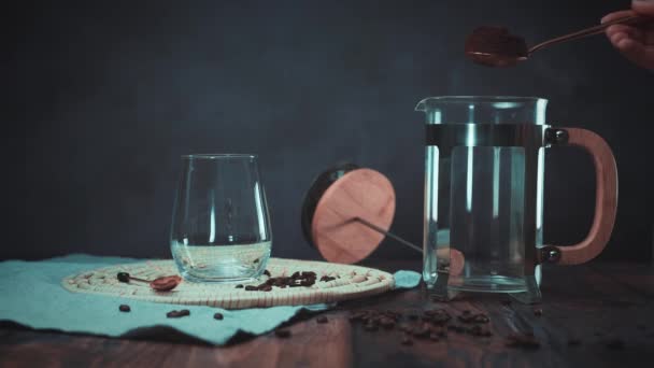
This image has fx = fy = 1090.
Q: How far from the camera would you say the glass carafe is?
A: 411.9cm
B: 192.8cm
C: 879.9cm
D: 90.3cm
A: D: 90.3cm
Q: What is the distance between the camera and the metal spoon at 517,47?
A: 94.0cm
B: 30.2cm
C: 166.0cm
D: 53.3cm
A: A: 94.0cm
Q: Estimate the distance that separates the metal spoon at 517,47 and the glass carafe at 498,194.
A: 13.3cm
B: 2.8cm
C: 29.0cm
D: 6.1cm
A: A: 13.3cm
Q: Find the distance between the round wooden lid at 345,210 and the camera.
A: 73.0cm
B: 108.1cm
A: B: 108.1cm
